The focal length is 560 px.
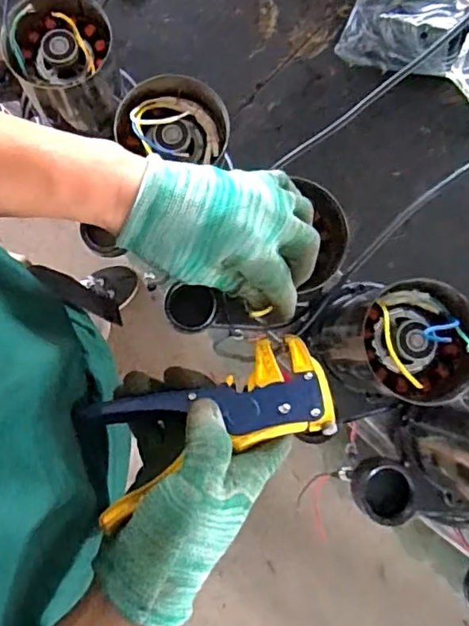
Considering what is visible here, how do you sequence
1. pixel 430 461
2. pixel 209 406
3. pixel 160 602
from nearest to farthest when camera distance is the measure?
1. pixel 160 602
2. pixel 209 406
3. pixel 430 461

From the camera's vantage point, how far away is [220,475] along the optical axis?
1.120 ft

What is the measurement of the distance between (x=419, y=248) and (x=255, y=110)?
9.36 inches

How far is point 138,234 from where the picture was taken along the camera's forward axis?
0.36 m

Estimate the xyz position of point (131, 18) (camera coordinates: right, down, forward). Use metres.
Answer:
(-0.125, -0.358, 0.628)

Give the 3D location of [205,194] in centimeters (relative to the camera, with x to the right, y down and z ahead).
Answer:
(-2.0, -7.8, 35.6)

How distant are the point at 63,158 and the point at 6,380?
0.14 meters

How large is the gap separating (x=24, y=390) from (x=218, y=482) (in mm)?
122

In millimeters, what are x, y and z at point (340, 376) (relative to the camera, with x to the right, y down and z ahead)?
(100, 57, 572)

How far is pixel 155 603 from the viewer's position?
330 mm

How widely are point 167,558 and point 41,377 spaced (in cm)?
12.1

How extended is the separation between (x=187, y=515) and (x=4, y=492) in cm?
9.9

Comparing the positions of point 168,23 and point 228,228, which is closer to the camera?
point 228,228

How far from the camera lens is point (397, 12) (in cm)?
60.4

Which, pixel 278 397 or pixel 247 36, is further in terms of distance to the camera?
pixel 247 36

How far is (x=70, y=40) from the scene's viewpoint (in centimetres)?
43.7

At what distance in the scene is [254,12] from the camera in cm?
63.1

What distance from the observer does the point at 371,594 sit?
1348mm

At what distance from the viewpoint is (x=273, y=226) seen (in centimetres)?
36.5

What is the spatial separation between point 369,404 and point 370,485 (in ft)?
0.24

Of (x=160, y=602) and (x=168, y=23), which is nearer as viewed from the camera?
(x=160, y=602)

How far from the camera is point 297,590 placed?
1.39 metres

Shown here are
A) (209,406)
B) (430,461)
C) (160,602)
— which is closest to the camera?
(160,602)
